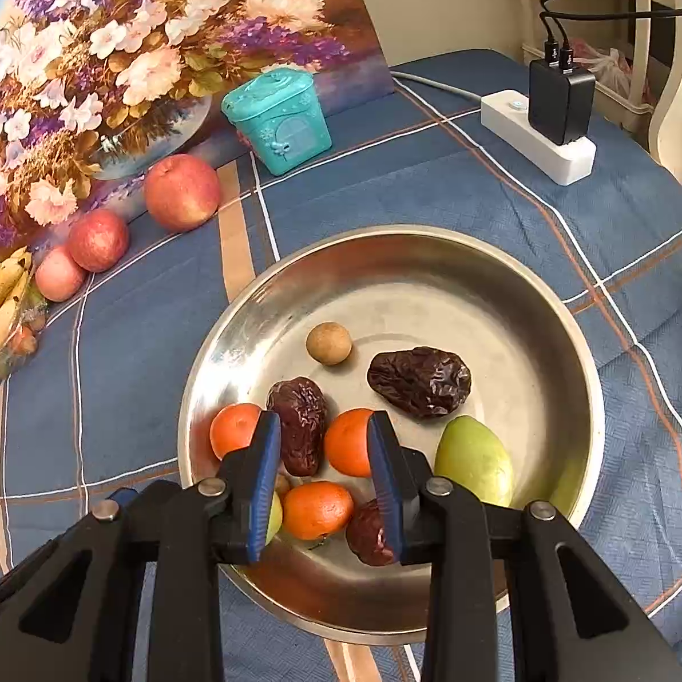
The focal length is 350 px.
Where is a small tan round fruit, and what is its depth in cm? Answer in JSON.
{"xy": [329, 343], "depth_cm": 20.6}
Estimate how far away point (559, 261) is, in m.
0.192
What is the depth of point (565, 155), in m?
0.200
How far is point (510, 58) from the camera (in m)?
0.324
